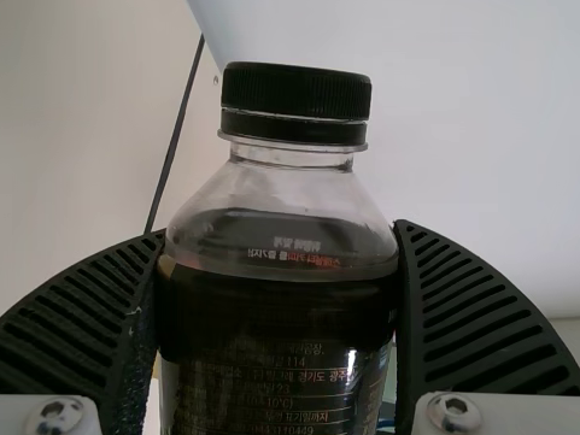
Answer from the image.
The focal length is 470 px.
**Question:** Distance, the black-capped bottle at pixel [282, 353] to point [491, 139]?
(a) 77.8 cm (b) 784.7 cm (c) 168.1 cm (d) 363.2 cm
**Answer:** (a)

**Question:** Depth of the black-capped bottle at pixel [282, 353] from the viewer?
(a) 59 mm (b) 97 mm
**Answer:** (b)

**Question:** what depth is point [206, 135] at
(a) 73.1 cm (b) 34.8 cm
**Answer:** (a)

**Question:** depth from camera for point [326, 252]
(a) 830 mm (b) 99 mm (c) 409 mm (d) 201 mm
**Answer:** (b)

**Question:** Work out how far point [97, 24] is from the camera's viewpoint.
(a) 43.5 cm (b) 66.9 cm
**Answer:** (a)

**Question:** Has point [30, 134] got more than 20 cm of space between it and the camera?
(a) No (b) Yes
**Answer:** (b)

